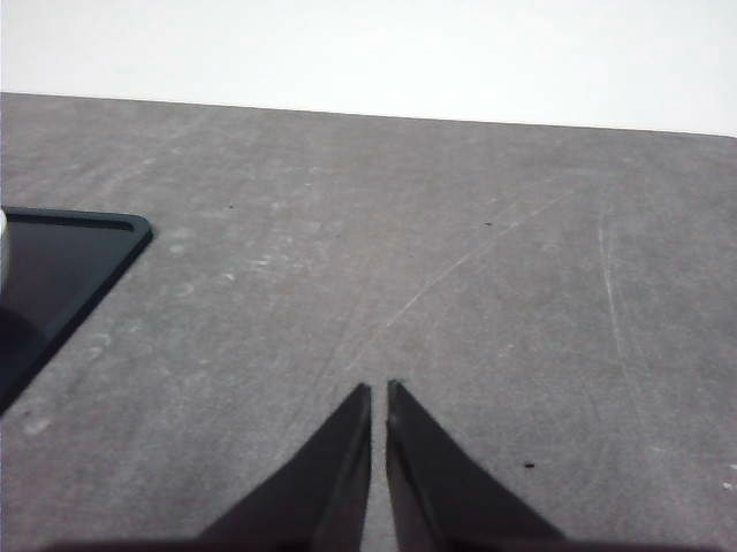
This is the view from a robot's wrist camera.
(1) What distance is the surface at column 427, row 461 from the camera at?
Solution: about 87 millimetres
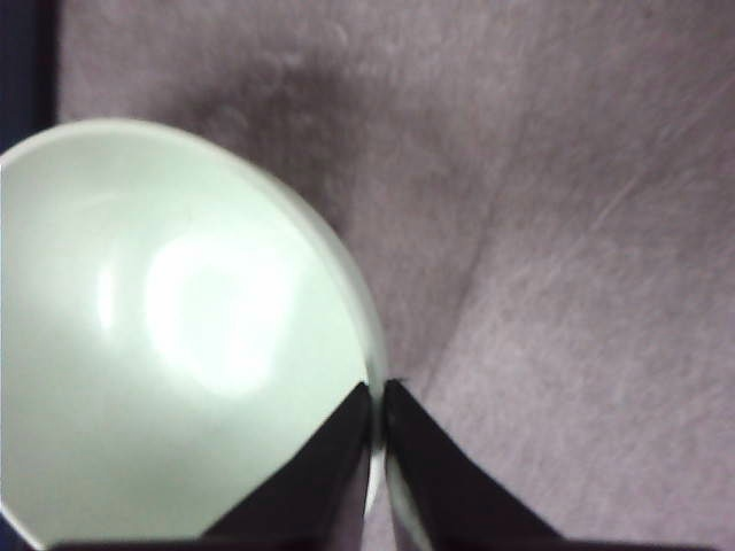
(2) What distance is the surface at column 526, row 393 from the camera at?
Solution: about 183 millimetres
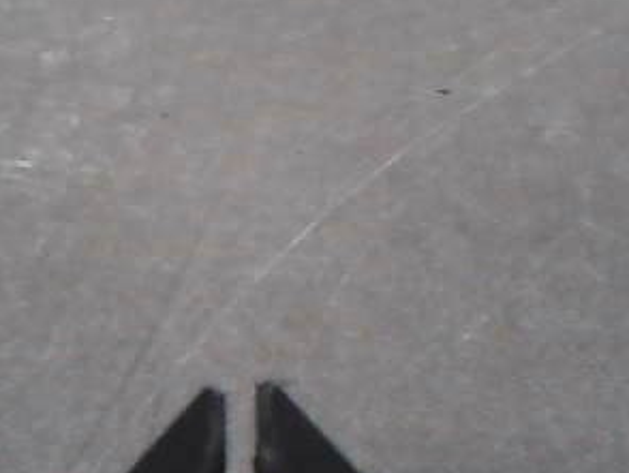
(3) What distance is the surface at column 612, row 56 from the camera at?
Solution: about 502 millimetres
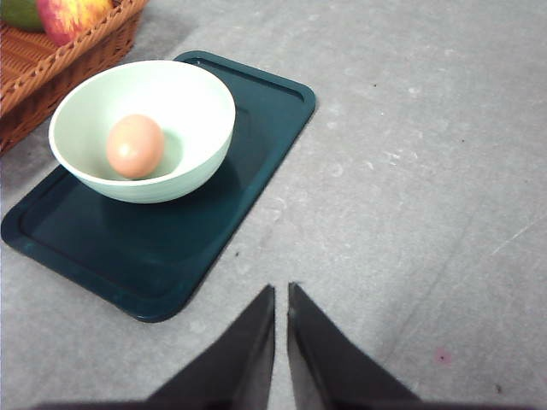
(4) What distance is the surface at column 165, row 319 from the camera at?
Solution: about 265 millimetres
